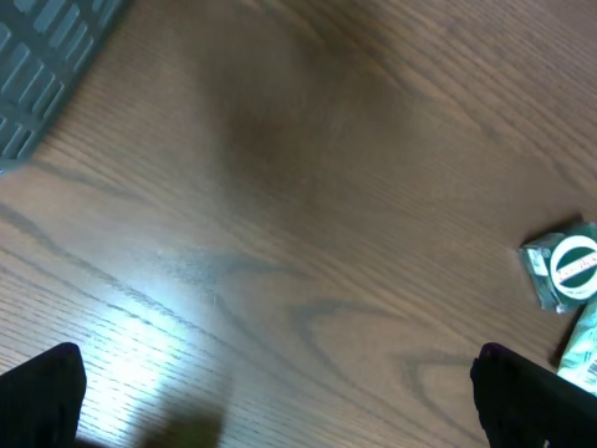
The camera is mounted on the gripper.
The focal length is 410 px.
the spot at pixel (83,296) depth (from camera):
0.306 metres
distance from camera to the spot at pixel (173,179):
0.319 metres
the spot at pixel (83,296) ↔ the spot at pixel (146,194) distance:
0.093 metres
